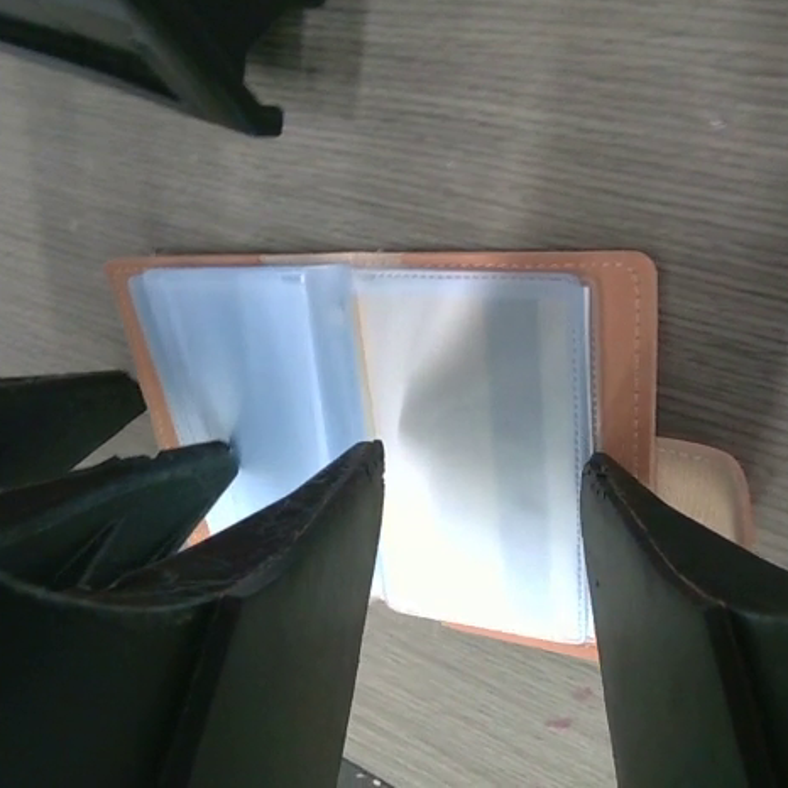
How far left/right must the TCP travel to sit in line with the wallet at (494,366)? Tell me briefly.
It comes to 0.3 cm right.
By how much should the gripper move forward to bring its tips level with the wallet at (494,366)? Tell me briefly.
Roughly 1.7 cm ahead of the tips.
